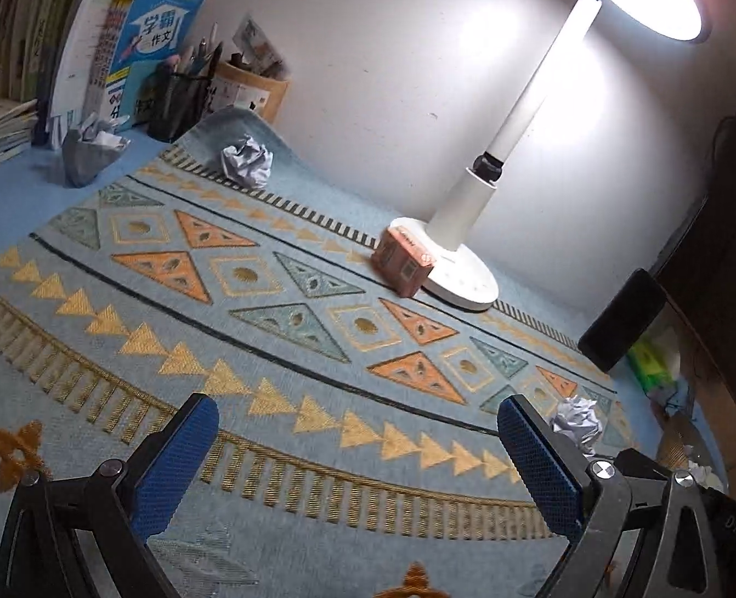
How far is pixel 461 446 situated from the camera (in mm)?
206

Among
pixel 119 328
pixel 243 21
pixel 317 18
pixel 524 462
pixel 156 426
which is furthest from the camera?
pixel 317 18

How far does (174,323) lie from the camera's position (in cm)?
17.5

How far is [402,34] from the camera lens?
32.4 cm

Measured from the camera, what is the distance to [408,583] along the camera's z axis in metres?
0.121

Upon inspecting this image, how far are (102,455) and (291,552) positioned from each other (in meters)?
0.094

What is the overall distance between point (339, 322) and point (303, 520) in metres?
0.144

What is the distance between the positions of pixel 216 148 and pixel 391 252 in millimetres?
234

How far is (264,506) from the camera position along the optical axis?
12.6 cm

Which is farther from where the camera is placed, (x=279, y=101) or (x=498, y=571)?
(x=279, y=101)

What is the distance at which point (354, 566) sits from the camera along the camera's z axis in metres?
0.120

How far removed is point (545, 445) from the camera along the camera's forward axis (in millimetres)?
78

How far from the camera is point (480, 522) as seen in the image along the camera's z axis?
0.164 meters

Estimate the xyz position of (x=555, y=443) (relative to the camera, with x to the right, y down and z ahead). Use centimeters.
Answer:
(5.2, 4.0, 7.7)

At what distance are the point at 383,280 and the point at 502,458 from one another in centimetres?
19.0

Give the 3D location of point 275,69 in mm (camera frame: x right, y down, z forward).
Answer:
(-101, -256, 303)

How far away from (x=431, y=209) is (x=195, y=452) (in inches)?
17.07

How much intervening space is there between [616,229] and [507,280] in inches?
8.74

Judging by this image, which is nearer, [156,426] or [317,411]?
[156,426]

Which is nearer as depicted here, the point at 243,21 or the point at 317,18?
the point at 243,21

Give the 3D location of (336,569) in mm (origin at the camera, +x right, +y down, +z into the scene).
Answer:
(-13, 122, 116)

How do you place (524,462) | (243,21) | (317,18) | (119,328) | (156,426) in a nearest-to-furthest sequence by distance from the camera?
(524,462)
(156,426)
(119,328)
(243,21)
(317,18)

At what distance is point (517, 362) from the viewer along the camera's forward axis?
321 millimetres
